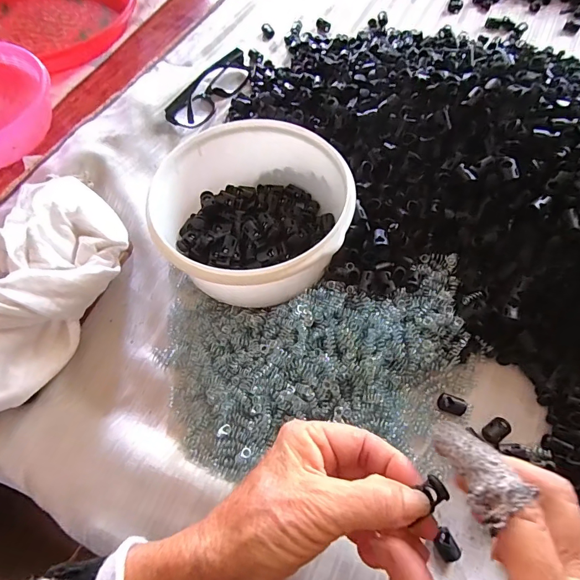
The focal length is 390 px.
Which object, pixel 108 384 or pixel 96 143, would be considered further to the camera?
pixel 96 143

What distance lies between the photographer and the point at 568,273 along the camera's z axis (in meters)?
0.307

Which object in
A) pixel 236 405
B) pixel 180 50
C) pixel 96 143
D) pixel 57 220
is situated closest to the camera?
pixel 236 405

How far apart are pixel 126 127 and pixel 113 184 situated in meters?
0.076

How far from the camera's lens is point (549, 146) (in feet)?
1.031

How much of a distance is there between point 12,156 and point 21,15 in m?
0.305

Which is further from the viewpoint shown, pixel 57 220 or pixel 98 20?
pixel 98 20

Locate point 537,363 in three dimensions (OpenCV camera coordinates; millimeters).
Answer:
(202, 60, 315)

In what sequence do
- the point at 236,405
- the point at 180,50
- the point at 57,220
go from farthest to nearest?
the point at 180,50 → the point at 57,220 → the point at 236,405

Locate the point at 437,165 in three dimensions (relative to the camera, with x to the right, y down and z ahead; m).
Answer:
(0.127, -0.107, 0.331)

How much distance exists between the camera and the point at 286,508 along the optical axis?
18.1 cm

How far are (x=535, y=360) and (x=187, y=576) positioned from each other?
29.3 cm

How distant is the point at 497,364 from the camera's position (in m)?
0.326

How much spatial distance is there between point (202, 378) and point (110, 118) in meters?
0.330

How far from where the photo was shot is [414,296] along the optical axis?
0.318 metres

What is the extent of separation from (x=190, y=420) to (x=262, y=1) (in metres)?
0.589

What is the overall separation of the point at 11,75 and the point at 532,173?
1.917 feet

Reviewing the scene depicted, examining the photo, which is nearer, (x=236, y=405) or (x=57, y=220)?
(x=236, y=405)

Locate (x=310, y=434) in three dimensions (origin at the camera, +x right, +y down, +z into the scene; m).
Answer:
(0.012, 0.081, 0.217)

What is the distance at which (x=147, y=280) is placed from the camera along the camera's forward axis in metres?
0.361

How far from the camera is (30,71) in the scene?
45.1cm

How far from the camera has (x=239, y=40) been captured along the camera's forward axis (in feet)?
1.709

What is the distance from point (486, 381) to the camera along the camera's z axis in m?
0.320
